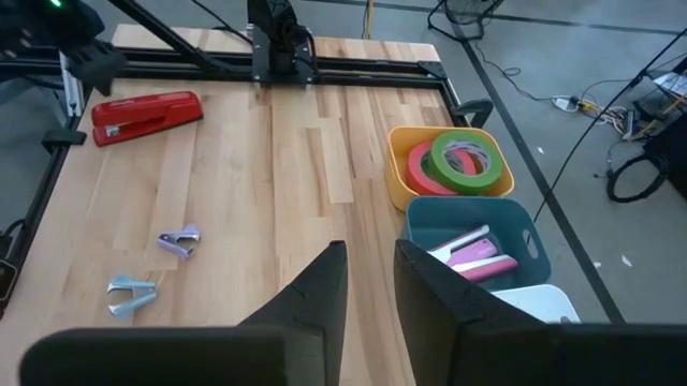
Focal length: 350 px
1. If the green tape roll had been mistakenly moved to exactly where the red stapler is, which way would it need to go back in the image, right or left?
right
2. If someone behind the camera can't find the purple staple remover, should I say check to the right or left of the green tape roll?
left
